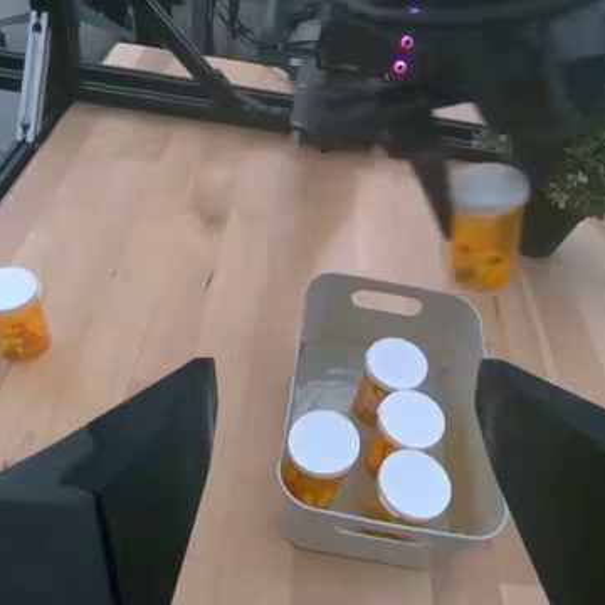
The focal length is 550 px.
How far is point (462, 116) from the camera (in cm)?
77.4
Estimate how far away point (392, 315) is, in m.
0.47
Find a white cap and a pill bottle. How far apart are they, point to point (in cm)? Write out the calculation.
White cap: pixel (412, 479), depth ~ 33.0 cm
Pill bottle: pixel (321, 437), depth ~ 34.1 cm
Gap across the image ~ 5.9 cm
Depth gap = 34.1 - 33.0 = 1.1 cm
Distance = sqrt(gap across the image**2 + depth gap**2) = sqrt(5.9**2 + 1.1**2) = 6.0 cm
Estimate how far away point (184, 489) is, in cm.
8.8
